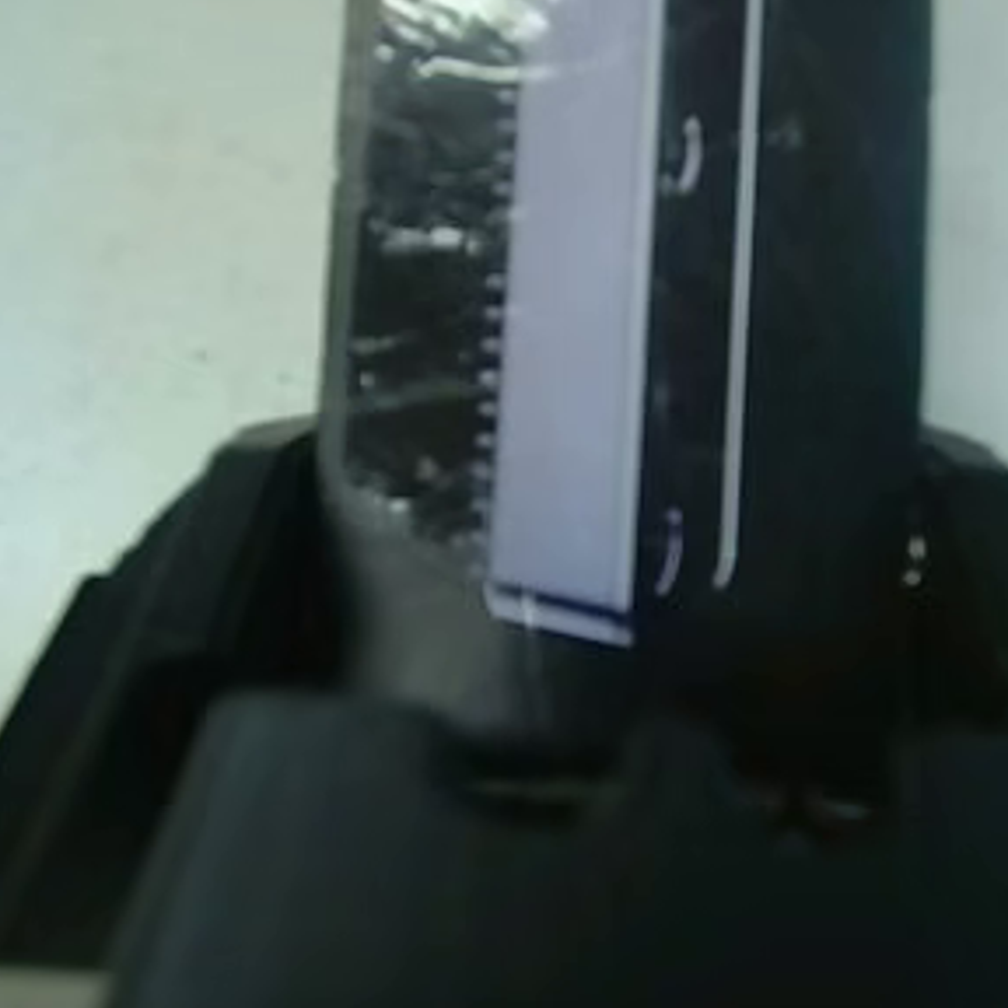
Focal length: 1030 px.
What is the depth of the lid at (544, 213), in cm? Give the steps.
True size ≈ 5.9 cm
Endpoints: (339, 208), (923, 224)
Size in pixels = √((923 − 339)² + (224 − 208)²) = 584 px
Distance = focal length × true size ÷ size in pixels = 1030 × 5.9 ÷ 584 = 10.4 cm
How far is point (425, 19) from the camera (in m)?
0.11
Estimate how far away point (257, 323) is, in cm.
14.6
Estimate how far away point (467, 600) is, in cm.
9.6
